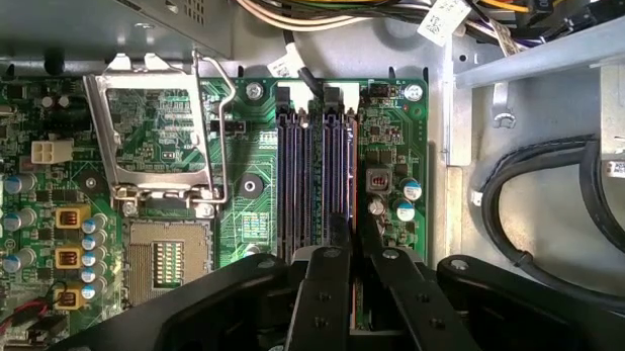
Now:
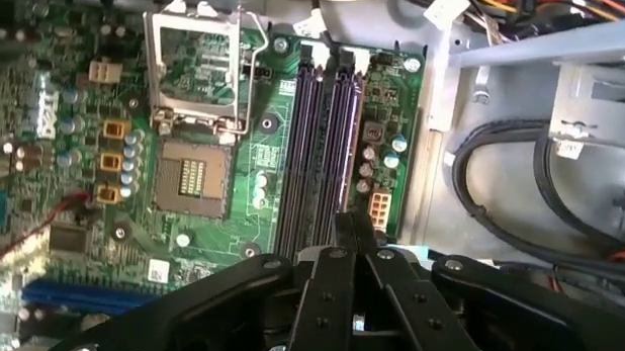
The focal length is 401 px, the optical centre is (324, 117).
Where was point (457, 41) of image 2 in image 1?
[462, 57]
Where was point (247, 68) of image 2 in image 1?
[217, 123]
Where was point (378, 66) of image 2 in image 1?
[373, 99]
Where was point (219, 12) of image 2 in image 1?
[174, 63]
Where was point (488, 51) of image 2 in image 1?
[503, 63]
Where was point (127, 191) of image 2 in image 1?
[91, 292]
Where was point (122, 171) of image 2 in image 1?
[83, 267]
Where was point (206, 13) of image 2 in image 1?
[156, 66]
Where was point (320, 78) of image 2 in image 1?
[304, 124]
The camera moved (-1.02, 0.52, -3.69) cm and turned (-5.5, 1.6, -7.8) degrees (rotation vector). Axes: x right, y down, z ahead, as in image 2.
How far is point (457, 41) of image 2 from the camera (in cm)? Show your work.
Match in image 1: (462, 57)
Lens distortion: small
Without the rotation = (462, 57) rotated by (5.5, -1.6, 7.8) degrees = (461, 37)
Shift in x = 461 - 457 = 4 px, too small to triangulate
Estimated depth: about 21.9 cm
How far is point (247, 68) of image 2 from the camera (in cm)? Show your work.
Match in image 1: (217, 123)
Lens distortion: small
Without the rotation = (217, 123) rotated by (5.5, -1.6, 7.8) degrees = (207, 69)
Shift in x = 207 - 247 = -40 px
Pixels from centre = 207 - 324 = -117 px
Depth = (focal length * move right - pixels from centre * move ahead) / shift = (401 * (-1.02) - (-117) * (-3.69)) / (-40) = (-409.02 - 431.73) / (-40) = -840.75 / (-40) = 21.0 cm
